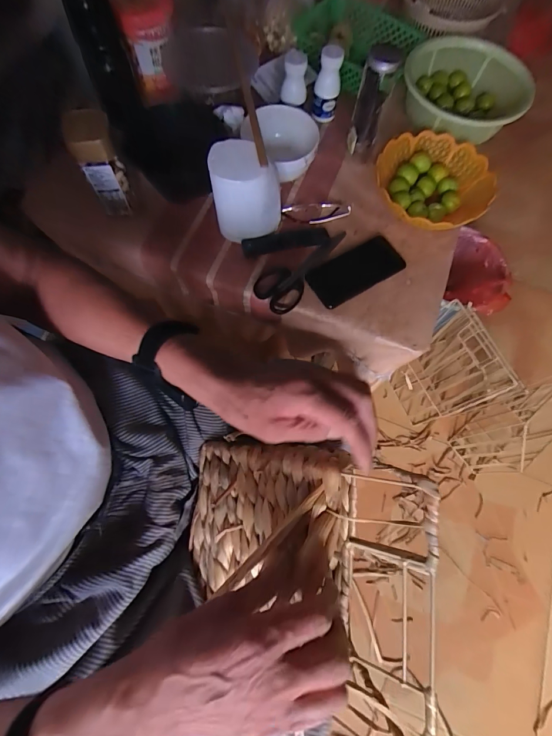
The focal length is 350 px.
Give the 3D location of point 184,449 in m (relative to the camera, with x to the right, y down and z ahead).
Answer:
(-0.122, 0.108, 0.461)

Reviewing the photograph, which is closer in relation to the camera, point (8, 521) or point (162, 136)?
point (8, 521)

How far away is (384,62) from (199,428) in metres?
0.602

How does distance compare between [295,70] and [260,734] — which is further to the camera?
[295,70]

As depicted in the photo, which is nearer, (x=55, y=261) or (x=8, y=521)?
(x=8, y=521)

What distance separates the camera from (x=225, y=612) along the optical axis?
262mm

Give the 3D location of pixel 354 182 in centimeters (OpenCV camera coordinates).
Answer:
(14.7, -34.4, 64.5)

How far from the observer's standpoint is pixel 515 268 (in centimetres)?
107.7

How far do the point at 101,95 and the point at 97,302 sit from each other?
1.491ft

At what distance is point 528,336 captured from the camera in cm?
102.5

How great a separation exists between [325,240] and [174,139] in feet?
1.003

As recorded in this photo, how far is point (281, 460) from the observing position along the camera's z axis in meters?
0.372

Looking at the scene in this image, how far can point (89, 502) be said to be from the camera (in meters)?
0.340

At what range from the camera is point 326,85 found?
63.8 centimetres

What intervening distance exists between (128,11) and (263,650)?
0.910 m

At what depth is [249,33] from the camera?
0.715 meters

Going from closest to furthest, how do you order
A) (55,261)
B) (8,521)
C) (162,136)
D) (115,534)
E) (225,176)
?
(8,521), (55,261), (115,534), (225,176), (162,136)

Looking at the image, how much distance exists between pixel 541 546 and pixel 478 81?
1.064m

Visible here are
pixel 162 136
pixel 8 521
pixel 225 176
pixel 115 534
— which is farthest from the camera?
pixel 162 136

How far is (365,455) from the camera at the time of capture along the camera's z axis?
0.279 meters

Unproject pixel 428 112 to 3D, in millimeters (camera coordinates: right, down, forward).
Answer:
(279, -466, 633)

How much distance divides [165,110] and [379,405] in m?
0.812

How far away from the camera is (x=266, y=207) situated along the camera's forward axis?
539 millimetres
